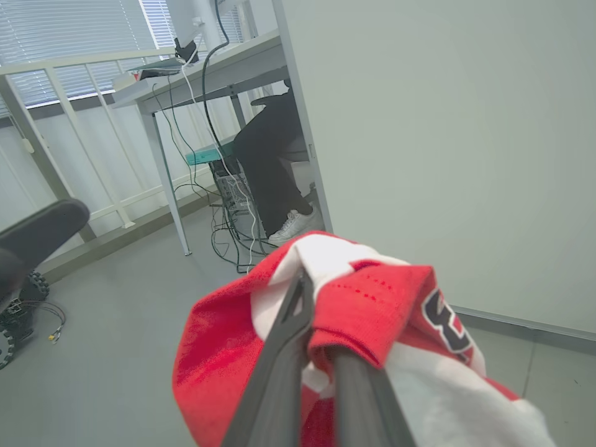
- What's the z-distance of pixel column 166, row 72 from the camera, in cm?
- It's about 112.9 cm away.
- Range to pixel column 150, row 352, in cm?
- Somewhere near 102.4 cm.
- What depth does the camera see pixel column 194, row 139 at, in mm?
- I'd estimate 2594 mm.
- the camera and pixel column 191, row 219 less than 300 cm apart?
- Yep
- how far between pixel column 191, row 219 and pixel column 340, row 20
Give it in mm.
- Estimated: 1961 mm.
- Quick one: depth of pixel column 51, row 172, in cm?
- Its depth is about 200.7 cm.
